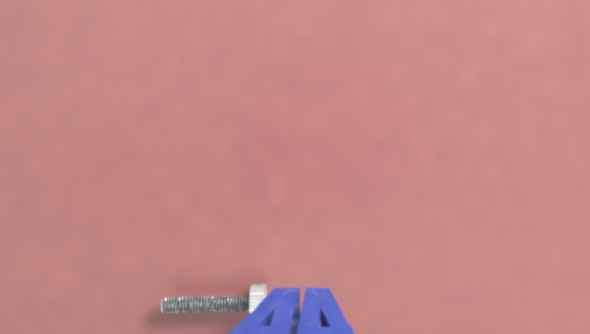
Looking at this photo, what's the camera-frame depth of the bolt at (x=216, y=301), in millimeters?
134 mm.

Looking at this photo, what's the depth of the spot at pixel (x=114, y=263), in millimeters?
137 mm.

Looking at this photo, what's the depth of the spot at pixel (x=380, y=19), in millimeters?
117 mm.

